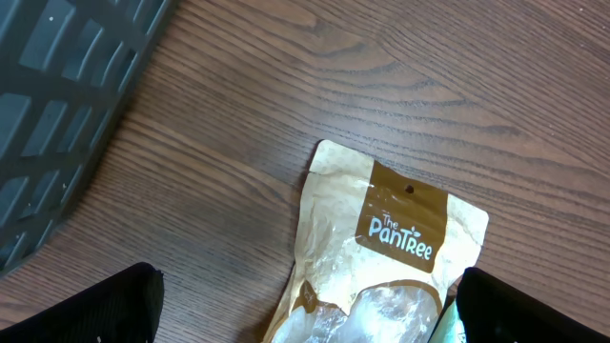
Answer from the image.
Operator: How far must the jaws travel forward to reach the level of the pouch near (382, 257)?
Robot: 96 mm.
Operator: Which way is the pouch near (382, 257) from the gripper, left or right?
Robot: Right.
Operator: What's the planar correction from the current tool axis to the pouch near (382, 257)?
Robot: 54 mm right, 75 mm down.
